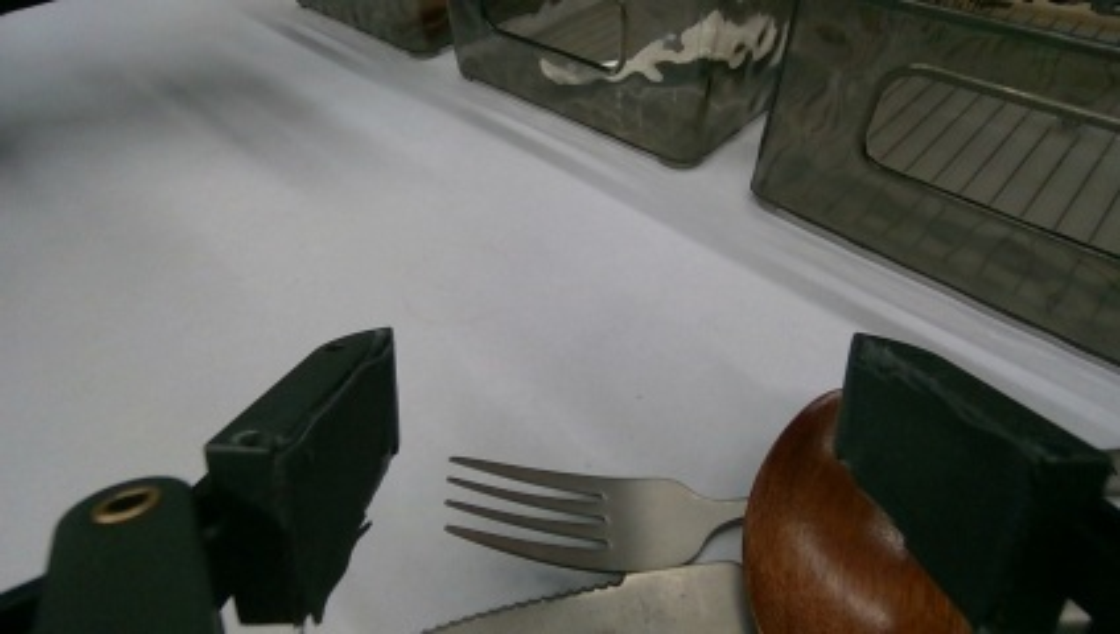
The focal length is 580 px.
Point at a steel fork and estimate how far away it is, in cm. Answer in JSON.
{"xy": [643, 524], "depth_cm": 13.7}
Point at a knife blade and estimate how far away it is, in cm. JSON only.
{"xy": [677, 600], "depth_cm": 12.5}
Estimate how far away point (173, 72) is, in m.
0.333
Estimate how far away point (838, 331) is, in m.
0.174
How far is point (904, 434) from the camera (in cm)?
7.9
